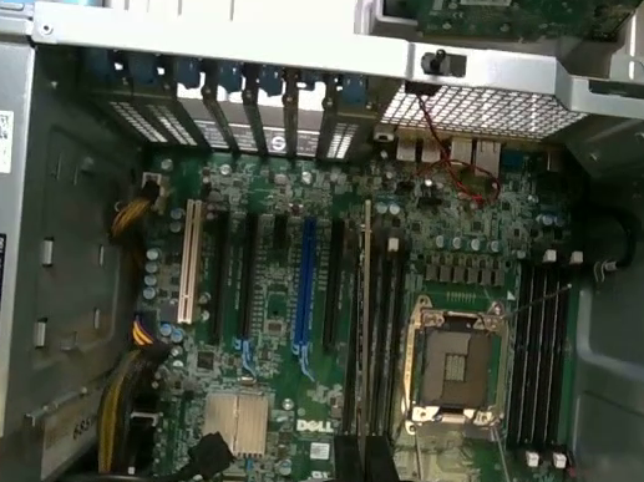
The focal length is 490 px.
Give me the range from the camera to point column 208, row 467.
28.9 cm
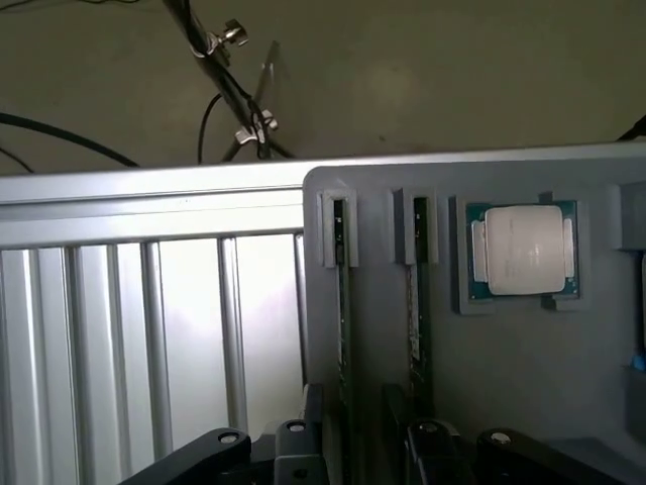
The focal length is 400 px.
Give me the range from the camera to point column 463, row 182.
19.7 cm
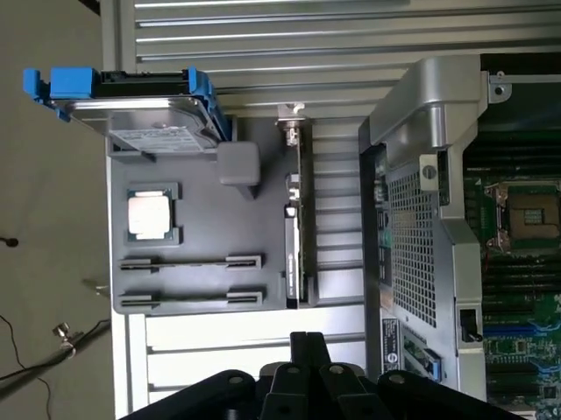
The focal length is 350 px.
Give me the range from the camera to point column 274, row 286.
36.5 cm
